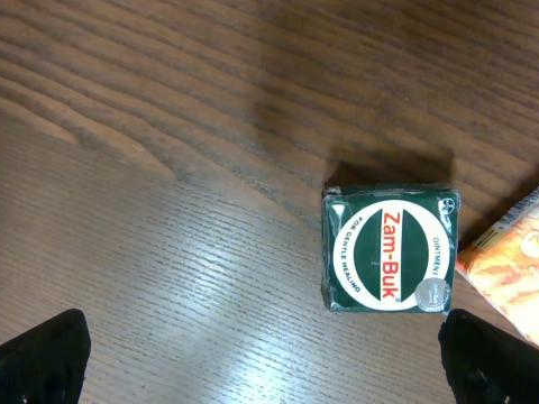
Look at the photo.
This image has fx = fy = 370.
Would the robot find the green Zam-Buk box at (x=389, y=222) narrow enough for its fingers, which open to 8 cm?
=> yes
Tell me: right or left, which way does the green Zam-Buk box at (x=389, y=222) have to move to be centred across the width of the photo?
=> left
